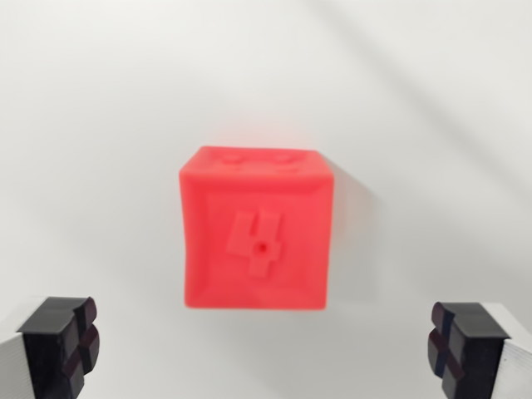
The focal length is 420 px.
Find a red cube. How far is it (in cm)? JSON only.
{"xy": [258, 204], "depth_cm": 15.0}
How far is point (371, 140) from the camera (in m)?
0.188
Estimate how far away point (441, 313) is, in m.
0.104
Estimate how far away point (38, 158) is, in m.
0.189
